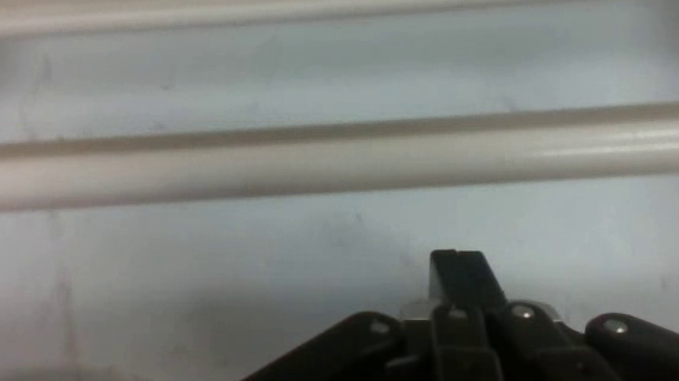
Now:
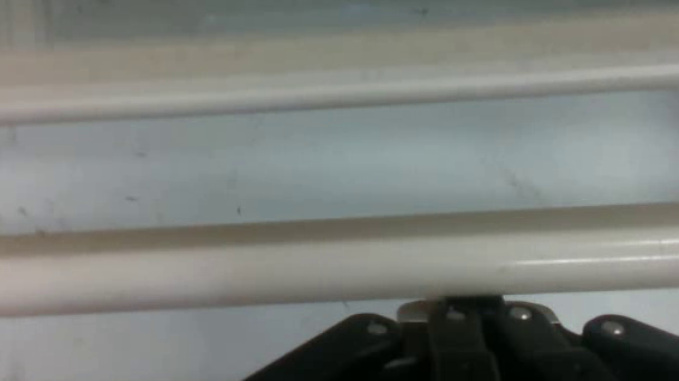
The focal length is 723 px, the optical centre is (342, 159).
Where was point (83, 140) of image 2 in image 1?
[113, 75]
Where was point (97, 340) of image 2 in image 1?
[135, 251]
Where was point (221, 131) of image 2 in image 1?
[240, 64]
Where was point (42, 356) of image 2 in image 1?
[86, 265]
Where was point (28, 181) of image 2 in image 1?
[64, 112]
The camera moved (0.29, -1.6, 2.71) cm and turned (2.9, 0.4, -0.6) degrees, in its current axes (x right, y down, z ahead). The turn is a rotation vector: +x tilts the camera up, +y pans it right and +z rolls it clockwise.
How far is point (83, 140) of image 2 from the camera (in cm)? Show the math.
In image 1: (113, 75)
Lens distortion: small
With the camera's turn undone = (113, 75) rotated by (-2.9, -0.4, 0.6) degrees = (109, 109)
Shift in y = 109 - 140 = -31 px
Pixels from centre = 109 - 159 = -50 px
Depth = (focal length * move down - pixels from centre * move ahead) / shift = (723 * (-1.6) - (-50) * 2.71) / (-31) = (-1156.8 - (-135.5)) / (-31) = -1021.3 / (-31) = 32.9 cm
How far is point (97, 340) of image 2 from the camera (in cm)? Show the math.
In image 1: (135, 251)
Lens distortion: small
With the camera's turn undone = (135, 251) rotated by (-2.9, -0.4, 0.6) degrees = (127, 286)
Shift in y = 286 - 340 = -54 px
Pixels from centre = 286 - 159 = 127 px
Depth = (focal length * move down - pixels from centre * move ahead) / shift = (723 * (-1.6) - 127 * 2.71) / (-54) = (-1156.8 - 344.17) / (-54) = -1500.97 / (-54) = 27.8 cm
